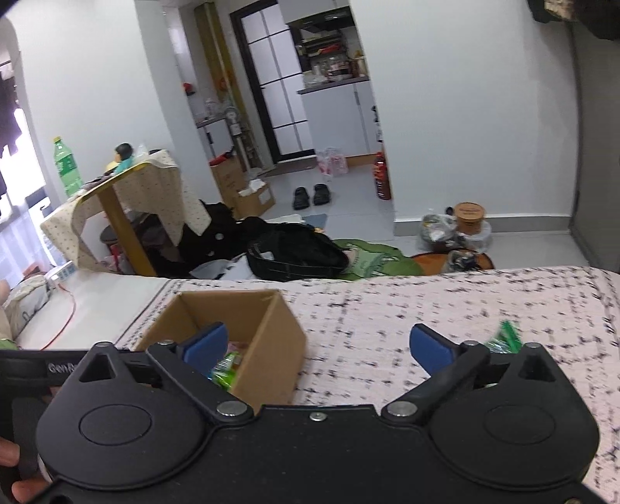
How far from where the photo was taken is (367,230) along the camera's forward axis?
1464 mm

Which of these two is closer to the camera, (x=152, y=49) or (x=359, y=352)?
(x=359, y=352)

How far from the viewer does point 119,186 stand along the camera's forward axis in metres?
1.084

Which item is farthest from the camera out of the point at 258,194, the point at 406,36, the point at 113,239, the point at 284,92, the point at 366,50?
the point at 284,92

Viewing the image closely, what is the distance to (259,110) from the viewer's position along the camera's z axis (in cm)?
285.6

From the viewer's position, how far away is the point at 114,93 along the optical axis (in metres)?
1.238

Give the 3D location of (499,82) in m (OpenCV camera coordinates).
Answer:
(0.713, -0.679, 0.818)

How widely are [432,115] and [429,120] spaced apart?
28 millimetres

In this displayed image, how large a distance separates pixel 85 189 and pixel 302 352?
853 millimetres

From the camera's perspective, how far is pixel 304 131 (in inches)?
114.22

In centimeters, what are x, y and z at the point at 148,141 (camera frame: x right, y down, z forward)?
(-102.4, -68.9, 143.1)

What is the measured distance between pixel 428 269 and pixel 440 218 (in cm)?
22.3

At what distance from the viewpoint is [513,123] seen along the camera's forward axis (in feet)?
2.915

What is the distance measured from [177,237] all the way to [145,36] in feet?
4.113

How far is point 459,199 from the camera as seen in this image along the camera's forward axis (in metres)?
1.175

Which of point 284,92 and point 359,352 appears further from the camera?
point 284,92

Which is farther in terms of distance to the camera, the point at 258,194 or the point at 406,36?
the point at 258,194

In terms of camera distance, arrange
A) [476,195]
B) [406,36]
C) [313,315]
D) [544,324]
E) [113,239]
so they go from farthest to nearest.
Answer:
[113,239] > [476,195] > [406,36] > [313,315] > [544,324]

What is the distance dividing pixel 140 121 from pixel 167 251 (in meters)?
0.821

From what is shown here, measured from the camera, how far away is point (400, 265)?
1149mm

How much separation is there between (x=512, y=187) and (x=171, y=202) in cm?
149.5

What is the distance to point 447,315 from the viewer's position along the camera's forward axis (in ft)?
1.012

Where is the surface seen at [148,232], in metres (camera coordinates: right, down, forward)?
(-0.968, -0.133, 1.442)
